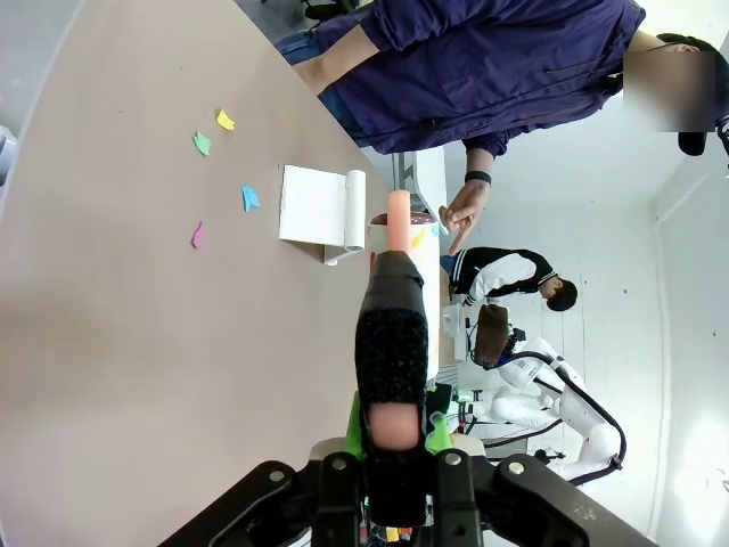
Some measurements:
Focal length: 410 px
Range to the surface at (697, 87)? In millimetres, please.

~545 mm.

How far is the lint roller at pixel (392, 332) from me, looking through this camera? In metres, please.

~0.093 m.

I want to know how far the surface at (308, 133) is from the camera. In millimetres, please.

~594 mm.

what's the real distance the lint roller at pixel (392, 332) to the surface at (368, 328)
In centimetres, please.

~0.5 cm.

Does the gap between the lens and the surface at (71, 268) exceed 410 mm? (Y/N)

N.

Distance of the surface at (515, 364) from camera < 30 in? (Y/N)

N.

